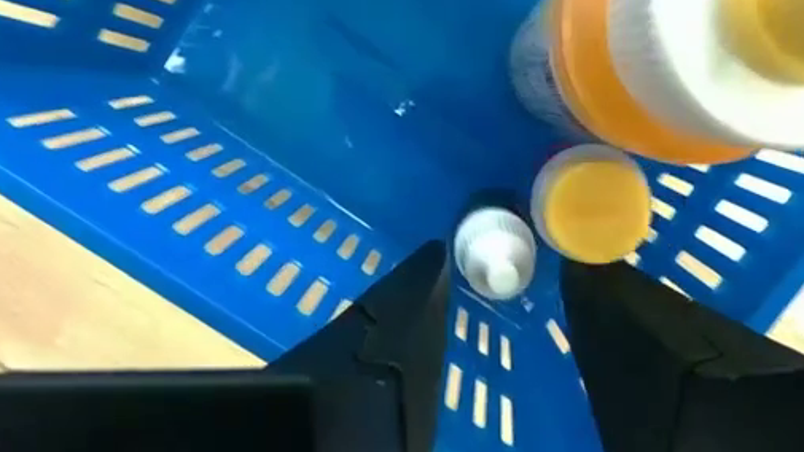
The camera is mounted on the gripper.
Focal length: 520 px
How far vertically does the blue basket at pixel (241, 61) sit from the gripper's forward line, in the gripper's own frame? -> I'd say 1.4 inches up.
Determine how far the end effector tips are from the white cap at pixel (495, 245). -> My estimate: 0.4 inches.
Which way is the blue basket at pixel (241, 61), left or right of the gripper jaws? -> The answer is left.
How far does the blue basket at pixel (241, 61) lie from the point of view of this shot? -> Close to 5.4 inches.
